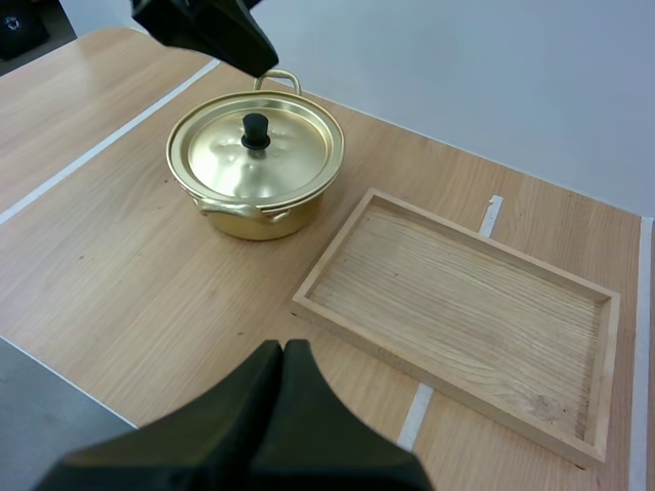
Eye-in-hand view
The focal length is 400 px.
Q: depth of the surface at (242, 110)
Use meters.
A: 0.421
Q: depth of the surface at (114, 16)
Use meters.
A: 0.640
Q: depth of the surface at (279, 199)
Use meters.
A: 0.341
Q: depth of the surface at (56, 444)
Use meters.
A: 0.835
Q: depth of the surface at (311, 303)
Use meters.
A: 0.341
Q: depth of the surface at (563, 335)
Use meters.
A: 0.353
